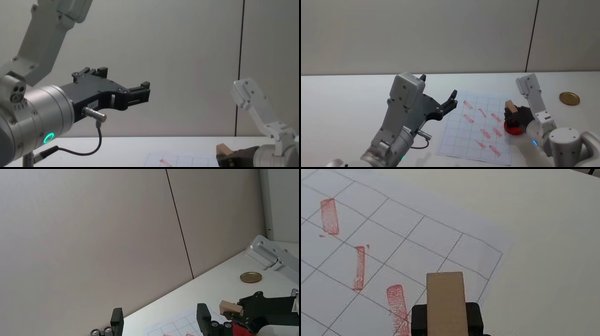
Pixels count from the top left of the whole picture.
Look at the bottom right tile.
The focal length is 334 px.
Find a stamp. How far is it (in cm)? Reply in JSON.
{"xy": [446, 318], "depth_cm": 15.1}
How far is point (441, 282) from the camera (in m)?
0.162
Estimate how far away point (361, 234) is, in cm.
29.4
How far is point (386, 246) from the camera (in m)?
0.290
